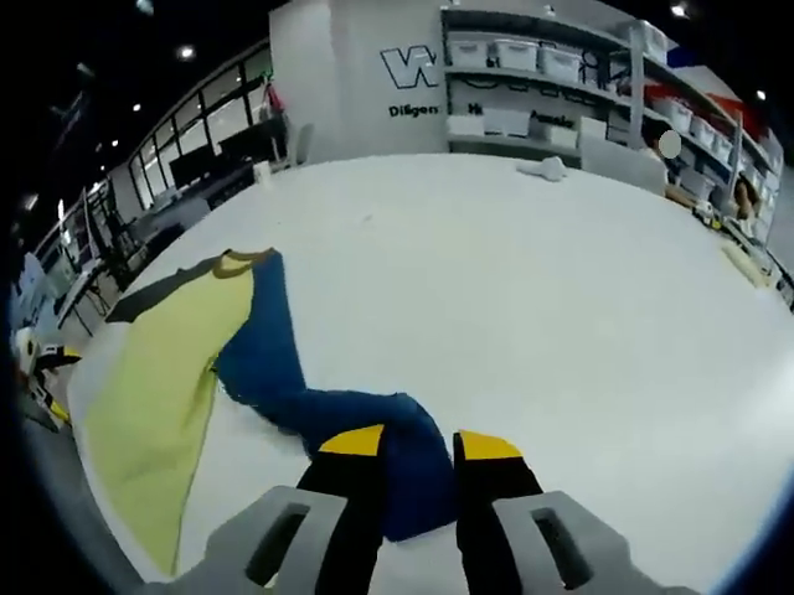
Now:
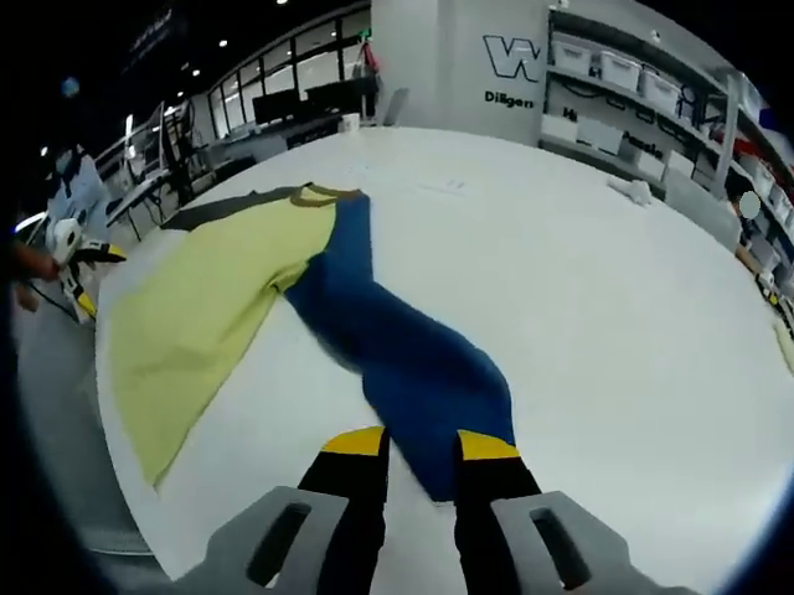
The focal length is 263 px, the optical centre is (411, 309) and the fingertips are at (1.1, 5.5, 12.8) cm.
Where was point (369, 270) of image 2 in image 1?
[290, 334]
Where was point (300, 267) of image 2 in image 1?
[232, 341]
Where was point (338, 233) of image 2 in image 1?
[257, 300]
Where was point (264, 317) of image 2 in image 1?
[212, 400]
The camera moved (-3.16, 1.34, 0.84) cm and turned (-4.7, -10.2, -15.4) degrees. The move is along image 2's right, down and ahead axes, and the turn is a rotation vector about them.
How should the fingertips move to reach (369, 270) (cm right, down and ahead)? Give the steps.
Match in image 1: (290, 334)
Lens distortion: too large to triangulate
Depth by eye ~ 23.8 cm
Right of the camera = (x - centre x) * depth / focal length = (369 - 411) * 23.8 / 263 = -3.8 cm
Down from the camera = (y - centre y) * depth / focal length = (270 - 309) * 23.8 / 263 = -3.5 cm
From the fingertips = (right, down, depth) - fingertips = (-3.8, -3.5, 23.8) - (1.1, 5.5, 12.8) = (-4.9, -9.0, 11.0) cm
Between the fingers? no
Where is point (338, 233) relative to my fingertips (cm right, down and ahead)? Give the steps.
Match in image 1: (257, 300)
Lens distortion: too large to triangulate
Depth by eye ~ 28.3 cm
Right of the camera ~ -8.4 cm
Down from the camera ~ -8.7 cm
From the fingertips = (right, down, depth) - fingertips = (-8.4, -8.7, 28.3) - (1.1, 5.5, 12.8) = (-9.5, -14.2, 15.5) cm
Between the fingers? no
